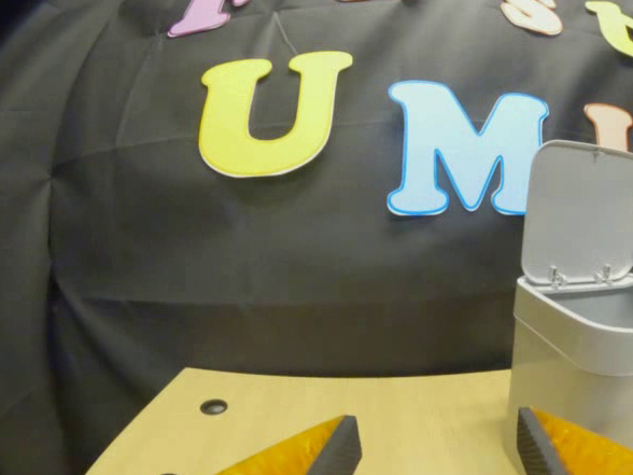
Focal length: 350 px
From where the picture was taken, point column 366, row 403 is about 0.571 meters away.
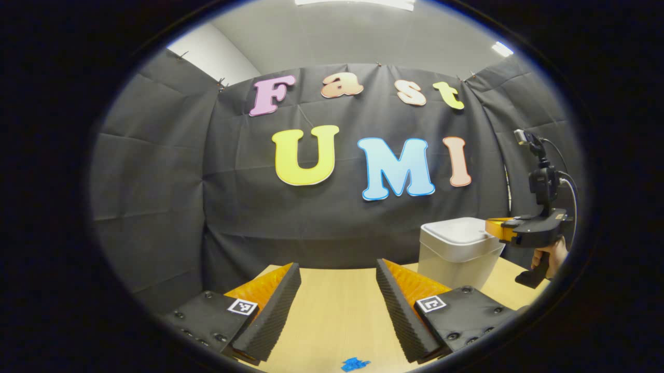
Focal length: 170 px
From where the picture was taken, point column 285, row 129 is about 0.669 meters away.
